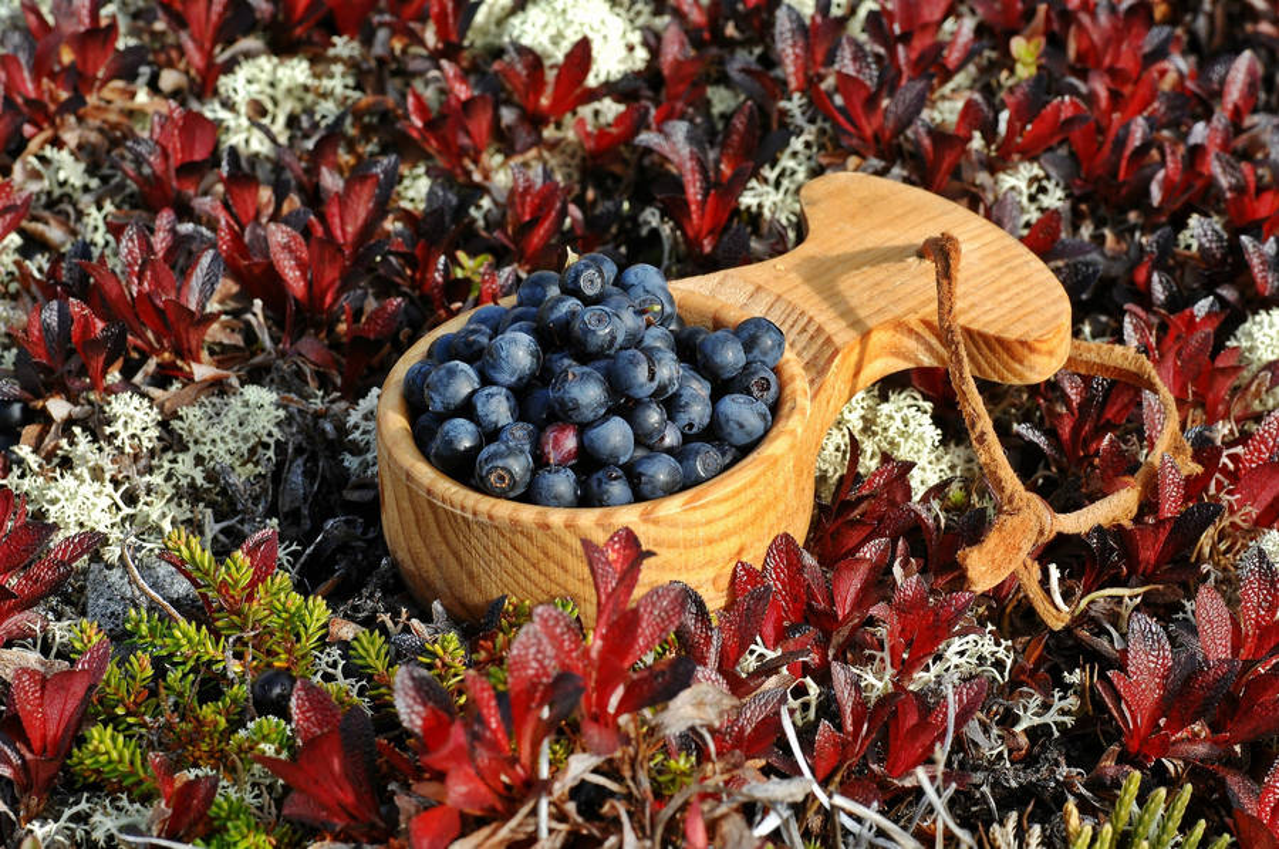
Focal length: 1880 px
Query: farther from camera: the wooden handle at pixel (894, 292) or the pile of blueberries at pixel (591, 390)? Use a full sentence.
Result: Seen from the camera, of the wooden handle at pixel (894, 292) and the pile of blueberries at pixel (591, 390) the further one is the wooden handle.
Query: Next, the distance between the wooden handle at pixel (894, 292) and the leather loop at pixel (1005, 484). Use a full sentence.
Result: The direct distance between the wooden handle at pixel (894, 292) and the leather loop at pixel (1005, 484) works out to 5.7 centimetres.
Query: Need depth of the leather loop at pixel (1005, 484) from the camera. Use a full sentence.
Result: In this image, the depth of the leather loop at pixel (1005, 484) is roughly 36.4 centimetres.
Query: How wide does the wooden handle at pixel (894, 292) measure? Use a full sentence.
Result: Width-wise, the wooden handle at pixel (894, 292) comes in at 5.7 centimetres.
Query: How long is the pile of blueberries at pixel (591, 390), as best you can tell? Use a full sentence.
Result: The object referred to as the pile of blueberries at pixel (591, 390) is roughly 7.0 centimetres long.
